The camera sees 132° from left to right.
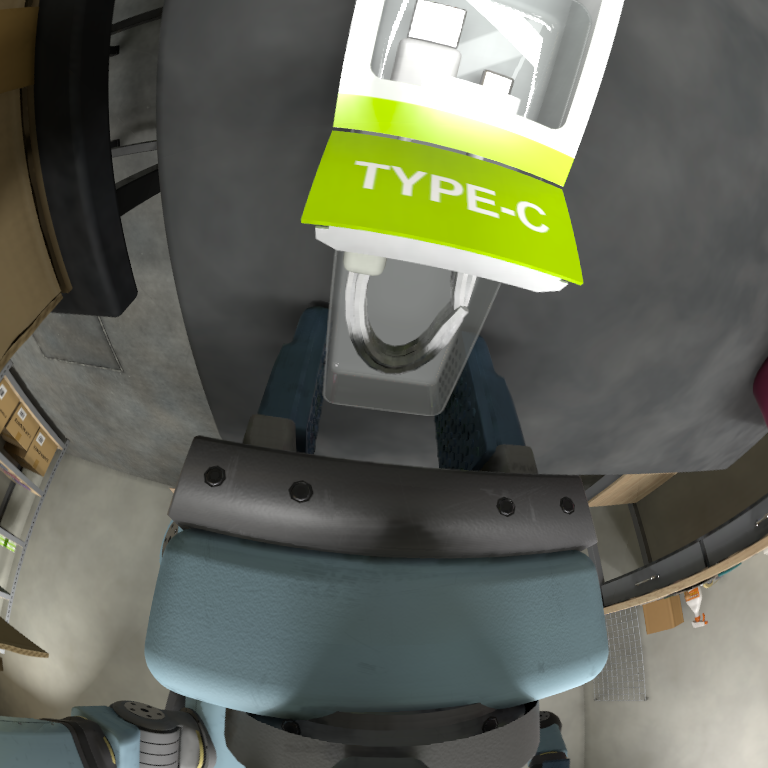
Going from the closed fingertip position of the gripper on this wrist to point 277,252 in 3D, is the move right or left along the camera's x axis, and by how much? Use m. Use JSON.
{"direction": "left", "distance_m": 0.037}

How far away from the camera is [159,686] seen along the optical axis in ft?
3.62

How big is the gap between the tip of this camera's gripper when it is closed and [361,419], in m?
0.05

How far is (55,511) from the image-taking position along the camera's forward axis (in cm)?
159.4

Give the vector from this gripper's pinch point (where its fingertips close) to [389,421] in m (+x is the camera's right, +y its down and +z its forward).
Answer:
(0.001, 0.030, 0.038)

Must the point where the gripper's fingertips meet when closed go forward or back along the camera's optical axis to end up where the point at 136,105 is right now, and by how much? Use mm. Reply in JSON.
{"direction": "forward", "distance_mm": 330}

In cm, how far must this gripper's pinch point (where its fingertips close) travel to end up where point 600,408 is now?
12.6

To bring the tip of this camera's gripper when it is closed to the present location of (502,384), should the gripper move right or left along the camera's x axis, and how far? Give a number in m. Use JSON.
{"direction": "right", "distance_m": 0.037}

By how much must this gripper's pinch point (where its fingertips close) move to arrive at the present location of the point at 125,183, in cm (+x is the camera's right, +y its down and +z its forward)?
(-21.7, -15.6, 5.1)

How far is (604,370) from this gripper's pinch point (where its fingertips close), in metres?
0.11

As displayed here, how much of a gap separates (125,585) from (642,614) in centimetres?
340.0

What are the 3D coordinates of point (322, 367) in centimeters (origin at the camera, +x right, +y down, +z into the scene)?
(-1.9, -0.5, 10.2)

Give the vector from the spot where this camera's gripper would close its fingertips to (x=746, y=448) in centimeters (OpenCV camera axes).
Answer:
(42.6, 8.7, 8.8)

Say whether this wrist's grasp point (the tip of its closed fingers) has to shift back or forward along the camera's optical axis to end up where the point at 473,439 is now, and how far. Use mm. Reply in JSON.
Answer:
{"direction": "back", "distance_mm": 36}

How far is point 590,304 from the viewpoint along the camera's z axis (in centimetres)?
11.2

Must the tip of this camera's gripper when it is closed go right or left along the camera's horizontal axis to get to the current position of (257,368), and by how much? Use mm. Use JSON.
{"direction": "left", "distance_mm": 59}

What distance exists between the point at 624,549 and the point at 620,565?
120 millimetres

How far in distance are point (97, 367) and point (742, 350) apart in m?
1.88

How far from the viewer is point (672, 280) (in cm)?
9.8

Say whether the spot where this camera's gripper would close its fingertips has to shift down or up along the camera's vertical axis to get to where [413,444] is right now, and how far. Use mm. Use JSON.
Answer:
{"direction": "down", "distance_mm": 45}
